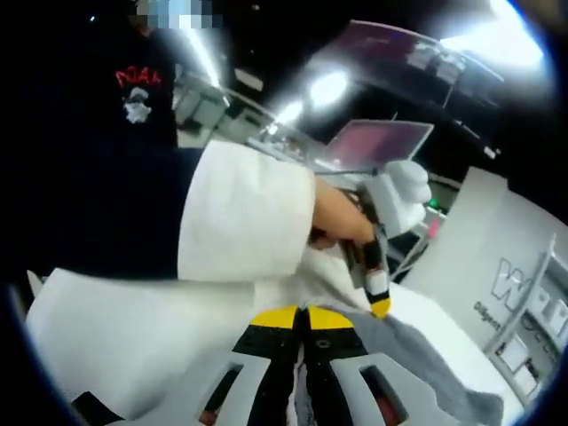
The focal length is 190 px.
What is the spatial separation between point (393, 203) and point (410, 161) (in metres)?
0.050

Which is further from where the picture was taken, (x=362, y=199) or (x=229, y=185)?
(x=362, y=199)

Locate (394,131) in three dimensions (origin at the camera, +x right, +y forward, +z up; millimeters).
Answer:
(234, 370, 212)

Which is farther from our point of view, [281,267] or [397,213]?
[397,213]

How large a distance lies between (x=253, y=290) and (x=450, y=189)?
3812 mm

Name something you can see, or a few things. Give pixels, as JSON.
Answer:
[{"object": "towel", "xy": [427, 359]}]

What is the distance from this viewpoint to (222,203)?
0.320ft

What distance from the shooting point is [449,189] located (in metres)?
2.601

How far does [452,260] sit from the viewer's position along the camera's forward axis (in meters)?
1.765

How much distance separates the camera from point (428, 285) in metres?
1.925

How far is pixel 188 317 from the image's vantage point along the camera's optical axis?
9.7cm

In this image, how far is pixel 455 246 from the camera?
1780 millimetres

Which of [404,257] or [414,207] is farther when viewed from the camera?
[404,257]

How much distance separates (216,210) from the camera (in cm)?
9.6

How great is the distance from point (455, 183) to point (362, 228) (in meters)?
3.724

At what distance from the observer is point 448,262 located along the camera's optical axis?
1798mm

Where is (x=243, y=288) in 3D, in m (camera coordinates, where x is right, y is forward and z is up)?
(-0.048, 0.159, -0.063)

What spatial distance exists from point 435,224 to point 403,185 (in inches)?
104.04
